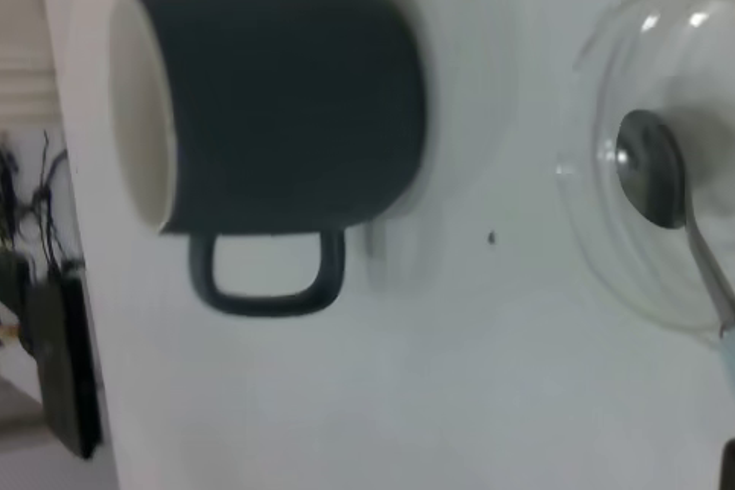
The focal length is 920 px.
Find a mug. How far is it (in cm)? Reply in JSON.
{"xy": [268, 87], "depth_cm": 28.1}
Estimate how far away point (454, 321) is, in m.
0.324
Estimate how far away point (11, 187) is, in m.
1.713
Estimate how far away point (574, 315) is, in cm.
26.8
